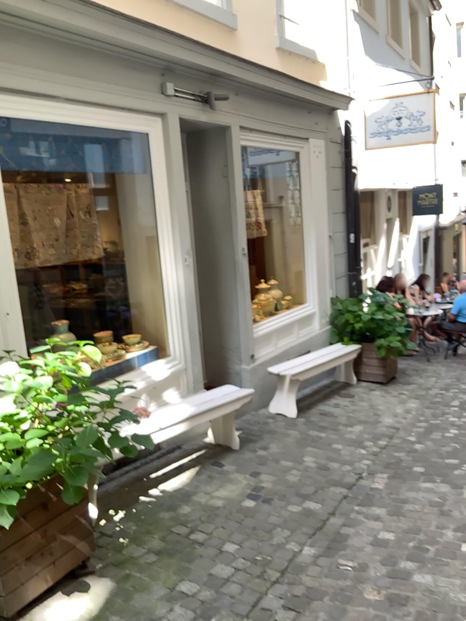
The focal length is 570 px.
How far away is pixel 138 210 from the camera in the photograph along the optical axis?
4.63m

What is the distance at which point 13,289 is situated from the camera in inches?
128

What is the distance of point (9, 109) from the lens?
3.23m

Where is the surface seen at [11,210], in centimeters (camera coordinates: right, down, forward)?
(-145, -66, 374)

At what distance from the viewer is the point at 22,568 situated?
2.41 m

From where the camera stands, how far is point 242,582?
2710 mm

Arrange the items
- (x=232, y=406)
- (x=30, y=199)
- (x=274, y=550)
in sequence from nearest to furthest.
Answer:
(x=274, y=550)
(x=30, y=199)
(x=232, y=406)

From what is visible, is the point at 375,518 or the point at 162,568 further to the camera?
the point at 375,518

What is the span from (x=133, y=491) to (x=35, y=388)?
1.60 m

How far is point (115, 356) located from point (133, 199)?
51.0 inches

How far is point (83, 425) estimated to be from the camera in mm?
2476

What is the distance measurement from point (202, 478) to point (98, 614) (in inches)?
60.9

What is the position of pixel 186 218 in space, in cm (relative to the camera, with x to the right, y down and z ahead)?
(-38, -77, 475)

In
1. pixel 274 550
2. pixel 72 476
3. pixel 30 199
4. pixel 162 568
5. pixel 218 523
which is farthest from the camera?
pixel 30 199

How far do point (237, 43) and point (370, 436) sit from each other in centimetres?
353

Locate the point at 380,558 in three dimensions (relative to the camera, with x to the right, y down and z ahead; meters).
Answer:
(0.75, 1.26, 2.90)

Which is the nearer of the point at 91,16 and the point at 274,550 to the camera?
the point at 274,550

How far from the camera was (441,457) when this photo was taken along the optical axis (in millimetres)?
4337

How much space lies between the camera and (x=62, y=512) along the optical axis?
2.59 metres

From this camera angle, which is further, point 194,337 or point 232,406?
point 194,337

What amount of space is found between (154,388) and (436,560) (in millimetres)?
2290

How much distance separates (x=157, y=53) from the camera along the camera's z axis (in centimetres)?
404

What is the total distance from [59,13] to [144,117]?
3.51 ft
